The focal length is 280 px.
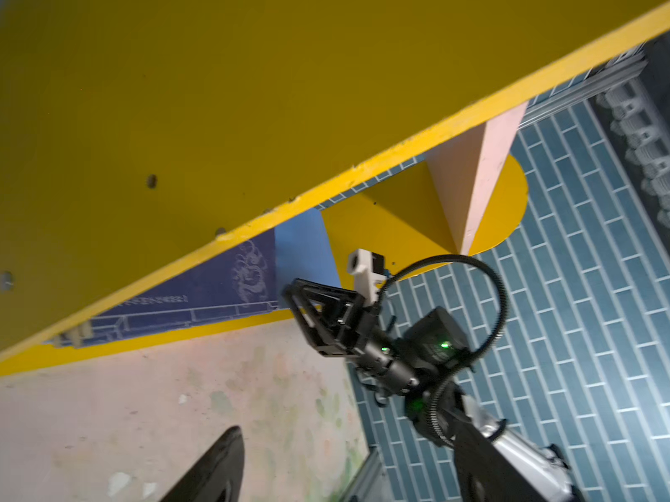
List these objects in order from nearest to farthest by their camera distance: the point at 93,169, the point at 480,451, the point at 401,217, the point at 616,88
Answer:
1. the point at 480,451
2. the point at 93,169
3. the point at 401,217
4. the point at 616,88

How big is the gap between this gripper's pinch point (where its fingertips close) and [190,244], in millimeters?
92

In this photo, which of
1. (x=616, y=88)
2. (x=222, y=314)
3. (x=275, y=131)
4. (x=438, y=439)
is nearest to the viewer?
(x=275, y=131)

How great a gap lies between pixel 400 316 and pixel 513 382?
338 millimetres

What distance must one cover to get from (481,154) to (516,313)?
77.6 cm

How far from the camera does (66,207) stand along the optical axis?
0.514 feet

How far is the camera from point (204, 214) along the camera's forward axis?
117 mm

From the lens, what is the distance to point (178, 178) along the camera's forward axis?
124 mm

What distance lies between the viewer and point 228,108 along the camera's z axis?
116 mm

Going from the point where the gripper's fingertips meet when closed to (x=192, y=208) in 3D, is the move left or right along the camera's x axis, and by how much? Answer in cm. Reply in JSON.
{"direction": "left", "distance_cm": 6.1}

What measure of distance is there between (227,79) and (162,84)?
0.121ft

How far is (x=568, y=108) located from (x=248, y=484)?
1066 millimetres

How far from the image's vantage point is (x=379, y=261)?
1.187 ft

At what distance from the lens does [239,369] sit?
477mm

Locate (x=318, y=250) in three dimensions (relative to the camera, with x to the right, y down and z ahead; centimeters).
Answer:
(-3.3, 0.3, 57.5)

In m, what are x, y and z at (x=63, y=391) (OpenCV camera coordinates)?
(-0.267, 0.130, 0.281)

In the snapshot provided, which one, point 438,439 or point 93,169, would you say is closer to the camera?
point 93,169

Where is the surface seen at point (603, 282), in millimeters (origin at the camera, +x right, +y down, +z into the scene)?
(660, 73, 655)

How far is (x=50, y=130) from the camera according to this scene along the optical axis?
0.167 metres

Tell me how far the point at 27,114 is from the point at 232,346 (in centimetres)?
38.0

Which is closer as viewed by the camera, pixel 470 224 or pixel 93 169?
pixel 93 169

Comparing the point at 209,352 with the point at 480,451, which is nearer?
the point at 480,451

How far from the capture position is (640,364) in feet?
1.974

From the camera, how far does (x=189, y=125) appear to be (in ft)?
0.406

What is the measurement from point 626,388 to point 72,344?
98.2 cm

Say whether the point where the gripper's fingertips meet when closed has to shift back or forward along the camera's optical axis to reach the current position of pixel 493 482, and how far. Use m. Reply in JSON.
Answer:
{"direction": "back", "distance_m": 0.027}

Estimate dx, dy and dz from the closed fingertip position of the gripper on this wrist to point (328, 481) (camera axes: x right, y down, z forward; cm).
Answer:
(-1.6, 40.8, 48.5)
